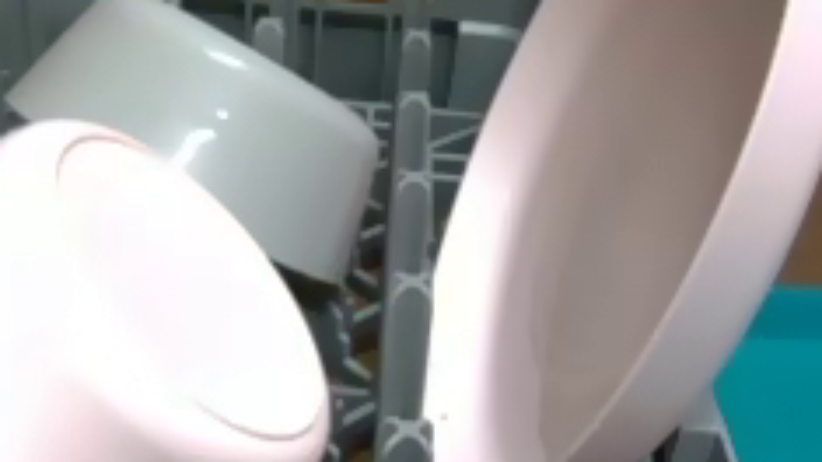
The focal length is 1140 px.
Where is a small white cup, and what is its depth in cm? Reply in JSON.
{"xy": [145, 75], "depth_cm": 30.7}
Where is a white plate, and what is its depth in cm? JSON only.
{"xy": [666, 106], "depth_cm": 30.3}
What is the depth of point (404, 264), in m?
0.306
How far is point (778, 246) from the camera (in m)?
0.194
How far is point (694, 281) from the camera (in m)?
0.190
